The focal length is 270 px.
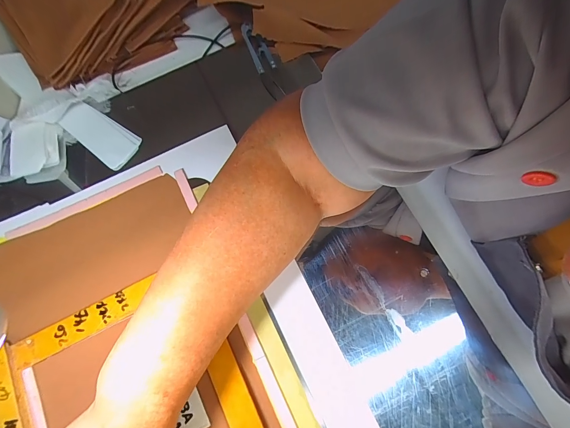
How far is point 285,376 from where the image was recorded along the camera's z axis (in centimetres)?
23.9

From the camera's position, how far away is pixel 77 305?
0.270 m

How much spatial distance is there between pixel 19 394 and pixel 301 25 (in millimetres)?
466

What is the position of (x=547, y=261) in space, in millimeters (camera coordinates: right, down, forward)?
(186, 34, 191)

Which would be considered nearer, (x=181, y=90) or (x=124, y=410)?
(x=124, y=410)

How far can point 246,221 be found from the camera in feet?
0.664

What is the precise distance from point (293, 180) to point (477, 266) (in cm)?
20.4

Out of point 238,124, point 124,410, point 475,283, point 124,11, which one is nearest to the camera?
point 124,410

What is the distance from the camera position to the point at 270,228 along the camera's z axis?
8.22 inches

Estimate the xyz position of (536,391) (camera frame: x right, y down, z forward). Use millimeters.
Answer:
(230, 163, 248)

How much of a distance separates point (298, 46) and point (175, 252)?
27.4 centimetres

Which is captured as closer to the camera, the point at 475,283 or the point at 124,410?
the point at 124,410

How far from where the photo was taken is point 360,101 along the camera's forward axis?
0.553 ft

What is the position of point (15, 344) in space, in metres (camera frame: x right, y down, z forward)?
(-0.243, 0.118, 0.251)

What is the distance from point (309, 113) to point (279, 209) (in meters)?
0.074

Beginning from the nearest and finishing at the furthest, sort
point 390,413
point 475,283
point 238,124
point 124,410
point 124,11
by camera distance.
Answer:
point 124,410
point 390,413
point 475,283
point 124,11
point 238,124

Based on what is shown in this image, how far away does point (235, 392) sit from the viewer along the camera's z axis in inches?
9.20

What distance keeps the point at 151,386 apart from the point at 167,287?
0.209 ft

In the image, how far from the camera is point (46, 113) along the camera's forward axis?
0.970 ft

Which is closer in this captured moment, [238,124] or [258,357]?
[258,357]

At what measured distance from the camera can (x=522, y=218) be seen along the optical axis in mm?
201

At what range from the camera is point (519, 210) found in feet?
0.659

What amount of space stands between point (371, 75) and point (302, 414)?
263 millimetres
